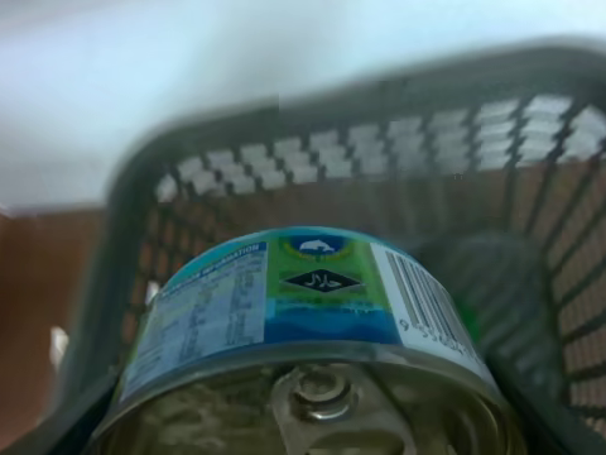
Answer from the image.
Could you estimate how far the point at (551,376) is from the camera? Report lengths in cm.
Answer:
40.0 centimeters
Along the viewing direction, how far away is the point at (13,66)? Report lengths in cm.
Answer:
49.7 centimeters
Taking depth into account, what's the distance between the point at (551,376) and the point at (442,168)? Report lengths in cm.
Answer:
23.5 centimeters
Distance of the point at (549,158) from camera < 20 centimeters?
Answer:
no
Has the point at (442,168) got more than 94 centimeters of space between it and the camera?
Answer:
no
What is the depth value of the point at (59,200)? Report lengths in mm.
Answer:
859 millimeters
